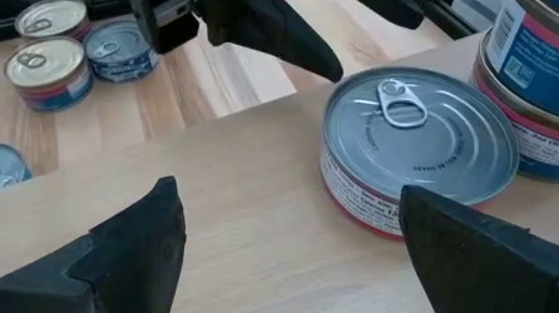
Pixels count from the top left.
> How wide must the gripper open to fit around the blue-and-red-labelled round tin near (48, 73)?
76 millimeters.
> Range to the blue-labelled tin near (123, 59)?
468 millimeters.
